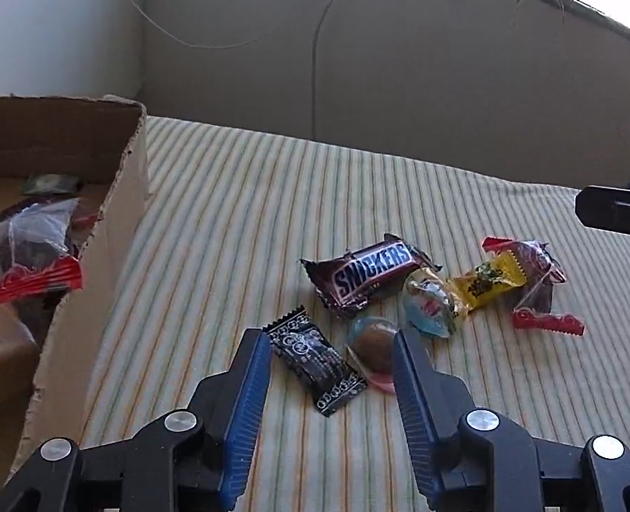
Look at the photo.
**Can you tell me whether pixel (324, 10) or pixel (128, 454) is closer to the camera?**
Pixel (128, 454)

**Can you tell me whether pixel (405, 6) or pixel (303, 111) is closer to the camera?**
Pixel (405, 6)

**Can you tell me whether pixel (35, 332) or pixel (155, 301) is closer to the camera?**
Pixel (35, 332)

**What is the depth value of pixel (216, 283)?**
22.5 centimetres

**Using depth, how far is pixel (303, 111) from pixel (405, 6)?**
23.9 centimetres

